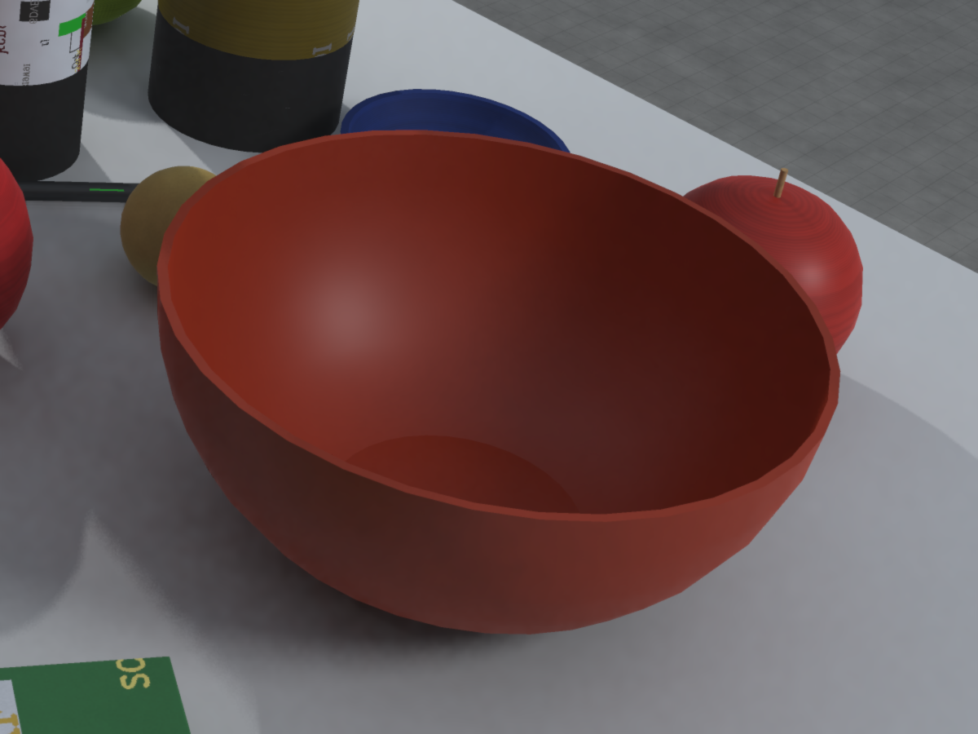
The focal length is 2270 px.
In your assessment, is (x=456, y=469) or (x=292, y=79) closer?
(x=456, y=469)

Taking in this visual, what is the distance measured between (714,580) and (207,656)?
164 millimetres

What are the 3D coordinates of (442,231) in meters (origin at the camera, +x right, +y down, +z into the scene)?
(-0.015, -0.045, 0.743)

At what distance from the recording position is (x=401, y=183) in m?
0.734

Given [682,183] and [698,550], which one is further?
[682,183]

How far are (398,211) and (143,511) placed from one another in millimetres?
134

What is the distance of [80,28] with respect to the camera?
799 millimetres

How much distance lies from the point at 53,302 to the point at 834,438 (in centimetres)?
26.9

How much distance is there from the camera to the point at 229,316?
2.287 ft

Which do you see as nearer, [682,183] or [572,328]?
[572,328]

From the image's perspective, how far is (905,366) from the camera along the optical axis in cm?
82.5

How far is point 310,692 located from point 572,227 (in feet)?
0.638

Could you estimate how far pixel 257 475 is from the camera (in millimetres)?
597

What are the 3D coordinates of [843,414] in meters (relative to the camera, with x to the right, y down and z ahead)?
(0.124, 0.017, 0.791)

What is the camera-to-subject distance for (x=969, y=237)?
7.597 ft

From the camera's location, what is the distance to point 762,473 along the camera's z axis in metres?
0.676

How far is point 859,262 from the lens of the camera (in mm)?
772
